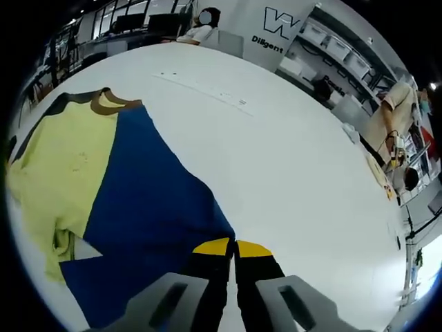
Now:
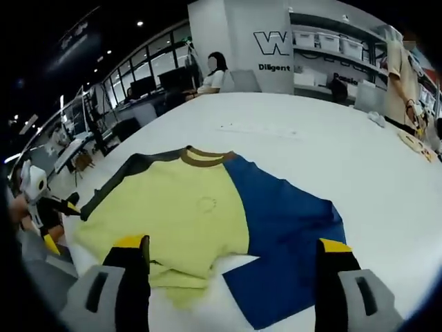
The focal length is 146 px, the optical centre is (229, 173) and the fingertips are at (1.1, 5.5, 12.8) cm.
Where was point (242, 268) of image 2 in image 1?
[82, 261]
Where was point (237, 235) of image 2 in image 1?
[81, 207]
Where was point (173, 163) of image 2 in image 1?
[82, 106]
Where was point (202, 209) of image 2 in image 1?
[72, 167]
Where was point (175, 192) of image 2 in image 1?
[64, 143]
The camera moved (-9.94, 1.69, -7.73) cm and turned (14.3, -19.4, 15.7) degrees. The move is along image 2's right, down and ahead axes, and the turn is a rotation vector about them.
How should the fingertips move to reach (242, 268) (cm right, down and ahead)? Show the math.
Same point in image 1: (82, 261)
Lens distortion: too large to triangulate
Depth ≈ 15.0 cm
Right of the camera ≈ 1.6 cm
Down from the camera ≈ 11.5 cm
From the fingertips = (right, down, depth) − fingertips = (1.6, 11.5, 15.0) − (1.1, 5.5, 12.8) = (0.5, 6.0, 2.2) cm
Between the fingers? no
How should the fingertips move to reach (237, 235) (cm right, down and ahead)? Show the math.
Same point in image 1: (81, 207)
Lens distortion: too large to triangulate
Depth ≈ 18.2 cm
Right of the camera ≈ 1.2 cm
Down from the camera ≈ 8.3 cm
From the fingertips = (right, down, depth) − fingertips = (1.2, 8.3, 18.2) − (1.1, 5.5, 12.8) = (0.1, 2.8, 5.4) cm
Between the fingers? no
